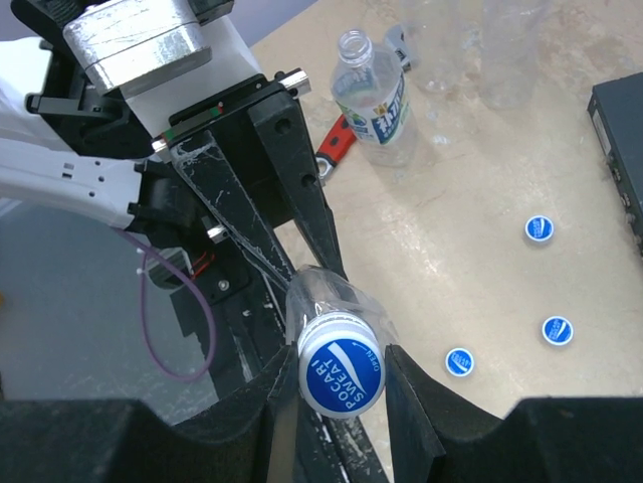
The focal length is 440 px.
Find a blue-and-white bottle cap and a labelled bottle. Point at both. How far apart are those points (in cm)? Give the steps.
Blue-and-white bottle cap: at (557, 329), depth ≈ 43.8 cm
Labelled bottle: at (368, 79), depth ≈ 41.4 cm
Offset across the image ≈ 30.9 cm
Depth offset = 43.8 - 41.4 = 2.4 cm
Distance = √(offset across the image² + depth offset²) = √(30.9² + 2.4²) = 31.0 cm
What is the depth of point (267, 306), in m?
0.556
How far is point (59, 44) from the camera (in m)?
0.236
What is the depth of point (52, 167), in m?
0.421
